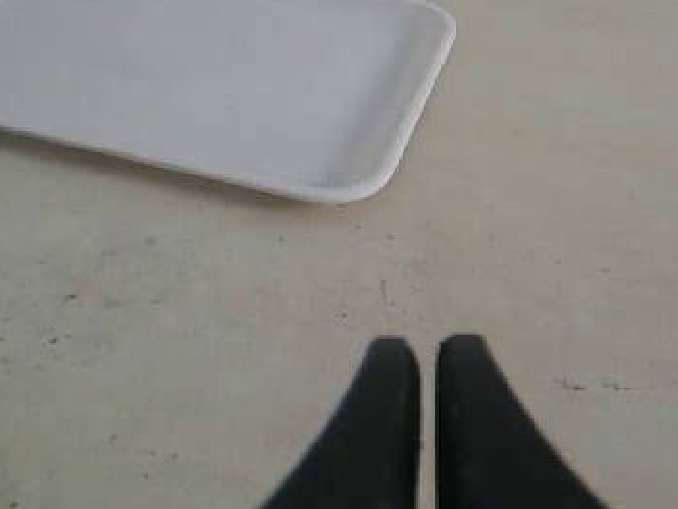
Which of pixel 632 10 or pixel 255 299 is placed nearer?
pixel 255 299

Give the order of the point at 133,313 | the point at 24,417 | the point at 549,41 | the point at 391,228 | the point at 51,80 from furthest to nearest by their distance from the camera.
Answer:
the point at 549,41 → the point at 51,80 → the point at 391,228 → the point at 133,313 → the point at 24,417

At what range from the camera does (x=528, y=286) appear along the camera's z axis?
0.386 metres

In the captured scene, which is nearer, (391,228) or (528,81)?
(391,228)

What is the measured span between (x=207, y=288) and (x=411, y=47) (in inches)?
8.46

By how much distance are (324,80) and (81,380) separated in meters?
0.217

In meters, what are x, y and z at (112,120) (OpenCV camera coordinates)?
(-0.106, -0.064, 0.458)

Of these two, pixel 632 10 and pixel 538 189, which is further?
pixel 632 10

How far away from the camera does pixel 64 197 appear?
1.363ft

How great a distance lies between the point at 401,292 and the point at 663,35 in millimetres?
286

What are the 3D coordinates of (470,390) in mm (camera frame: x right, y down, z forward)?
(14, 14, 100)

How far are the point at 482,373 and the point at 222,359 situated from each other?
0.255 m

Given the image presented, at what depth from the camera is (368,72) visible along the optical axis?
50.3 centimetres

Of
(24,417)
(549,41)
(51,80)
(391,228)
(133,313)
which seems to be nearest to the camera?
(24,417)

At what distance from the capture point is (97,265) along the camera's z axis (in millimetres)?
386

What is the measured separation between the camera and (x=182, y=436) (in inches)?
12.91

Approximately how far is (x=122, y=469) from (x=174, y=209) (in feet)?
0.420

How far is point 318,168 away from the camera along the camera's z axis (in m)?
0.437

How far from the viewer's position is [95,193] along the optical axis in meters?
0.419

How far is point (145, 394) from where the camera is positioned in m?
0.341

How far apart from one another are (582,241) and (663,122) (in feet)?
0.382

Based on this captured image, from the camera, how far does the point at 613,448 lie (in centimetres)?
33.0

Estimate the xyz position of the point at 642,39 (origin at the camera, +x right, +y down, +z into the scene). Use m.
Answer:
(0.183, -0.129, 0.550)
